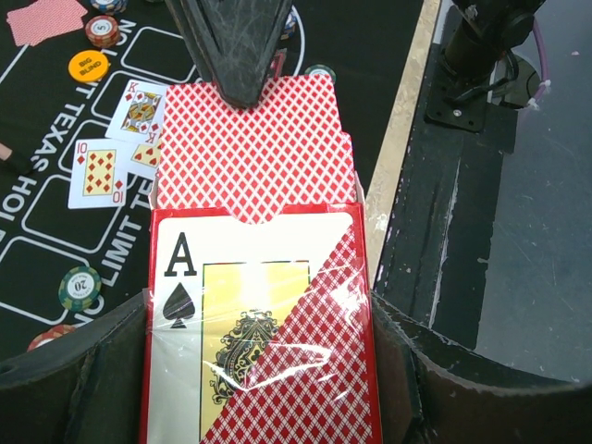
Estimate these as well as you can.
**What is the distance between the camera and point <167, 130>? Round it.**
Close to 13 cm.

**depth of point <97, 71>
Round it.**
Roughly 49 cm from the viewpoint.

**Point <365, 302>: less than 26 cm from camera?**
yes

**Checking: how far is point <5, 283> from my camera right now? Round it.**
About 39 cm.

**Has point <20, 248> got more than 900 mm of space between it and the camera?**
no

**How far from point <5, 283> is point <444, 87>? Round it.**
55 cm

